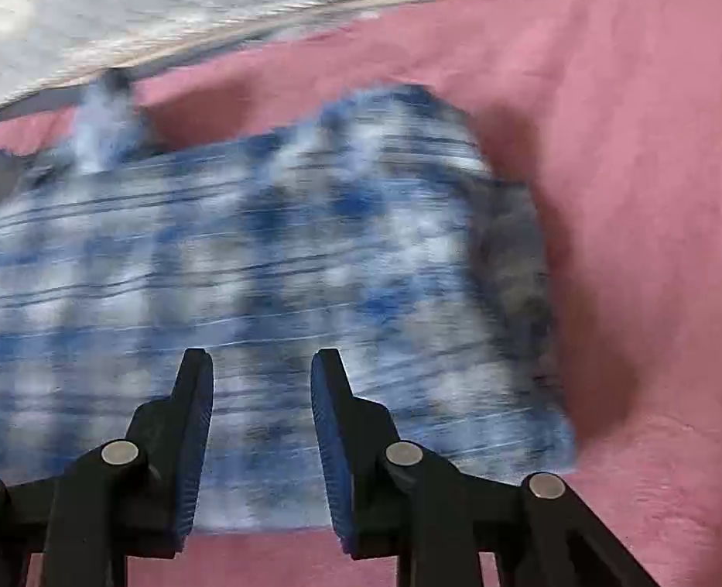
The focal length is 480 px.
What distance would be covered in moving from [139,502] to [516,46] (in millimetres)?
303

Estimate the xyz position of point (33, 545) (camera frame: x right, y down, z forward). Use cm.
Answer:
(-5.1, 4.5, 5.7)

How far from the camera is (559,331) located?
0.598ft

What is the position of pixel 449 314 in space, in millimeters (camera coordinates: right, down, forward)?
(33, 8, 172)

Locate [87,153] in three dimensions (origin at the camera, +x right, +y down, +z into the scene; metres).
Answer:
(-0.168, -0.086, 0.251)

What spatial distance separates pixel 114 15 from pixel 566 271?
454 mm

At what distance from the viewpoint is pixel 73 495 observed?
60 millimetres

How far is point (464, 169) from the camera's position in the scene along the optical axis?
20.5 cm

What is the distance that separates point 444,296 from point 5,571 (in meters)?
0.16

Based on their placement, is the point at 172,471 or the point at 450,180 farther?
the point at 450,180

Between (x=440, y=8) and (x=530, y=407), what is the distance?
300mm

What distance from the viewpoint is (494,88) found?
0.25m

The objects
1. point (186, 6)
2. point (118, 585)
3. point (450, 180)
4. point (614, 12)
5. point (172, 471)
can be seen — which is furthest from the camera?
point (186, 6)

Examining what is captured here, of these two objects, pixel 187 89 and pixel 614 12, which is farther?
pixel 187 89

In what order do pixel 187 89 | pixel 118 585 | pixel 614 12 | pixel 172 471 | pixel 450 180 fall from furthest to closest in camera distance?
pixel 187 89 > pixel 614 12 > pixel 450 180 > pixel 172 471 > pixel 118 585

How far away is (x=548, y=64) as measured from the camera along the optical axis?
244 mm

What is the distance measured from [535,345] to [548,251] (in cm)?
4.3

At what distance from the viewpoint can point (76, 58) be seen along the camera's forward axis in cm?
36.8

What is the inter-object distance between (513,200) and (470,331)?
74mm

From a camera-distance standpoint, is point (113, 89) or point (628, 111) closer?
point (628, 111)

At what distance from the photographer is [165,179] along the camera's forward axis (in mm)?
220

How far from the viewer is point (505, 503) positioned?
76mm

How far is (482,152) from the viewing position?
0.22 metres
